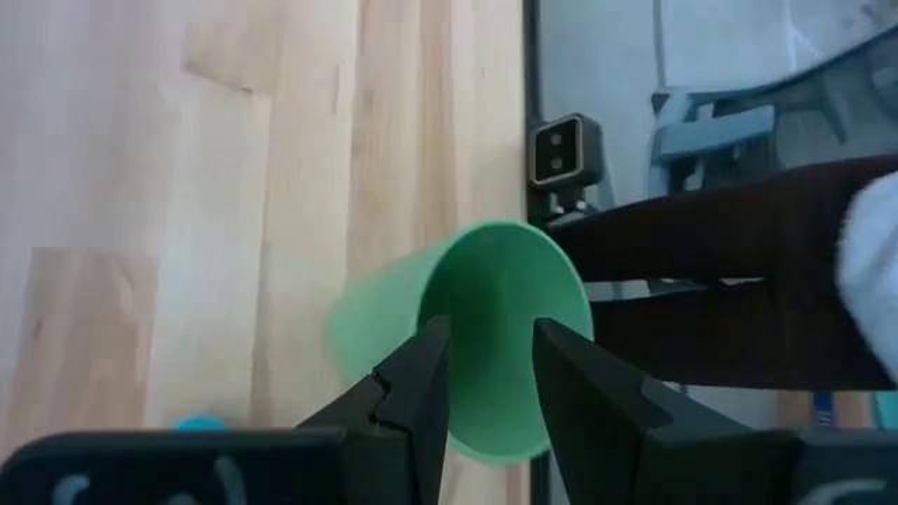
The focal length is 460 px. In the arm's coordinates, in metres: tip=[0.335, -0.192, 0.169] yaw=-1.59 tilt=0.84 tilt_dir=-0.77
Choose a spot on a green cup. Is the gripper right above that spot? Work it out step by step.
Green cup: at (494, 279)
Where the gripper would land: (266, 351)
Error right in the image ~ 0.076 m
Error up in the image ~ 0.033 m
Image right, in the arm's axes = (cos(yaw), sin(yaw)) = (cos(-1.59), sin(-1.59)) = (-0.019, -1.000)
Image up, in the arm's axes = (-sin(yaw), cos(yaw)) = (1.000, -0.019)
Move = error right * image right + error up * image up = 0.076 * (-0.019, -1.000) + 0.033 * (1.000, -0.019) = (0.032, -0.077) m
Goal = tip + move = (0.335, -0.192) + (0.032, -0.077) = (0.367, -0.269) m
Distance to move = sqrt(0.032**2 + (-0.077)**2) = 0.083 m
Lined up (within 0.02 m)? 0.083 >= 0.02, so no
